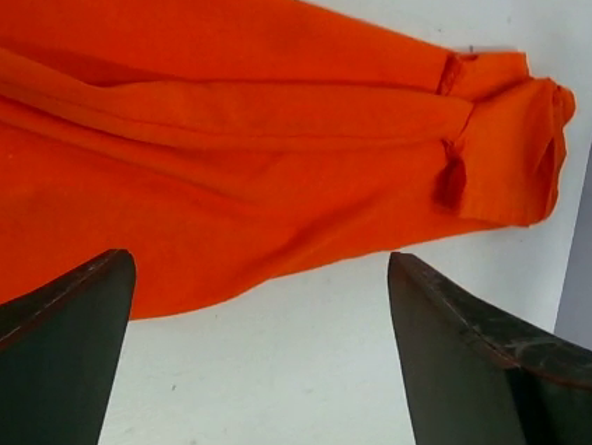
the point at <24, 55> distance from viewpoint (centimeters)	20.9
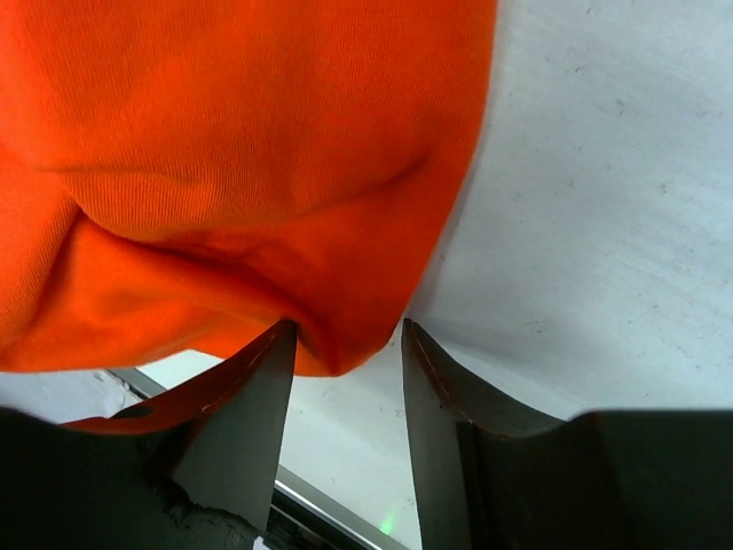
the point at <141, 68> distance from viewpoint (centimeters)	7.8
